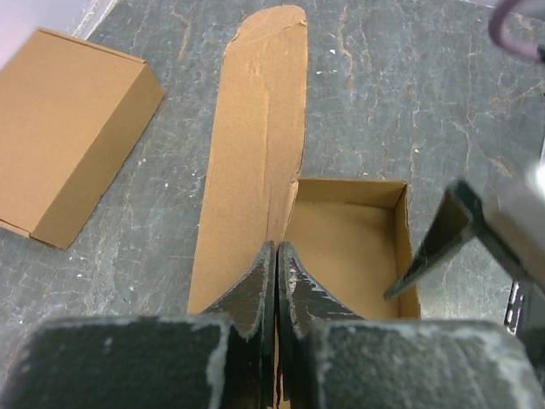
**Question:** If you measured from the camera, would the spot at column 319, row 131 or the spot at column 329, row 242 be closer?
**Answer:** The closer one is the spot at column 329, row 242.

**Question:** Find the real distance, not the image one, between the spot at column 329, row 242 and the spot at column 115, row 160.
**Answer:** The distance is about 299 mm.

**Question:** Compute the norm of the vector from the spot at column 215, row 15 to the spot at column 107, row 109.
**Answer:** 265 mm or so.

**Question:** For the spot at column 215, row 15 and the spot at column 107, row 109, how much farther from the camera is the first?
**Answer:** Close to 138 mm.

**Question:** Need depth of the spot at column 413, row 112 from the camera.
**Answer:** 476 mm from the camera.

**Question:** How far does the spot at column 319, row 131 sit from the spot at column 413, row 112?
**Answer:** 137 mm or so.

**Question:** Could you estimate how far the spot at column 115, row 160 is from the camera?
**Answer:** Depth: 452 mm.

